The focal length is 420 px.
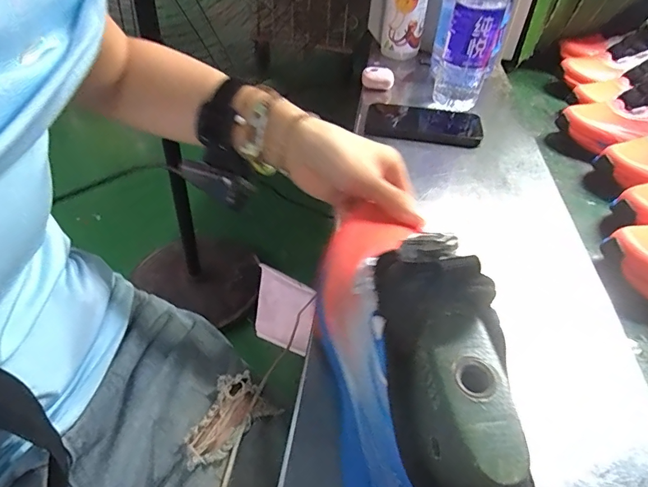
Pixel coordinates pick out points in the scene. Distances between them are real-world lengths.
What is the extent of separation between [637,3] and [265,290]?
0.954m

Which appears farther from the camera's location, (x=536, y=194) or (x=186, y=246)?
(x=186, y=246)

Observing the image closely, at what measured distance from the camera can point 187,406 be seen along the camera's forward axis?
336mm

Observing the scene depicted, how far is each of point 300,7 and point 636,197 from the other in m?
2.179

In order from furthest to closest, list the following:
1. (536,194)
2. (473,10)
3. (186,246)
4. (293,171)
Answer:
1. (186,246)
2. (473,10)
3. (536,194)
4. (293,171)

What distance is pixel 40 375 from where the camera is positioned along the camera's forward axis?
0.282 m

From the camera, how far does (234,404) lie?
1.078 feet

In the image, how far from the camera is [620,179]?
51.5cm

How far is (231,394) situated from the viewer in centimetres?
33.3

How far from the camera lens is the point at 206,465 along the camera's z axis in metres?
0.295

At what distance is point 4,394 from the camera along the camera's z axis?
0.846ft

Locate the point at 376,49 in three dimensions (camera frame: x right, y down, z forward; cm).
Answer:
(9.6, -35.0, 75.7)

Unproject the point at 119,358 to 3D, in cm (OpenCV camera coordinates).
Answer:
(-16.7, 9.4, 34.2)

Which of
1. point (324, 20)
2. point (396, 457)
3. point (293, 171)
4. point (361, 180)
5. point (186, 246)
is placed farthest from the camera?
point (324, 20)

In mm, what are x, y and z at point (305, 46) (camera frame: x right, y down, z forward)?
(-102, -1072, 2279)

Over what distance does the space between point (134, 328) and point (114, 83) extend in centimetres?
21.8

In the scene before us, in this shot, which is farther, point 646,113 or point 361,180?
point 646,113

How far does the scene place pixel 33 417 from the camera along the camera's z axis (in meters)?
0.260

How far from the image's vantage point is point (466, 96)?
1.940 feet

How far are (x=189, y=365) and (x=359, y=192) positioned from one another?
0.208 metres

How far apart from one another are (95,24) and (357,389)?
261 millimetres

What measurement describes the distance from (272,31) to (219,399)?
240.3cm

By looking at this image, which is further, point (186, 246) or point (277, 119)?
point (186, 246)
